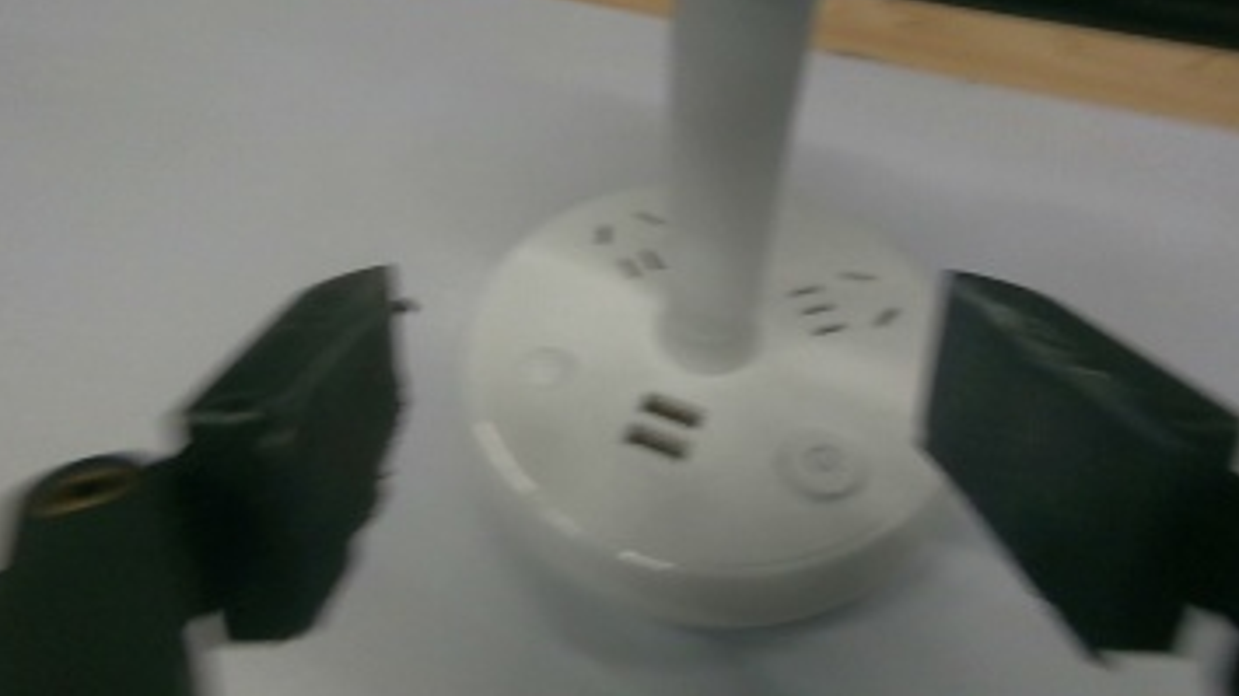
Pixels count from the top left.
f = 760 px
- Which way does the round button near (x=820, y=470) need to move, left or right, to be horizontally centred in the photo?
= left
- The round button near (x=820, y=470) wider than 1.2 inches? Reply YES or NO.
= NO.
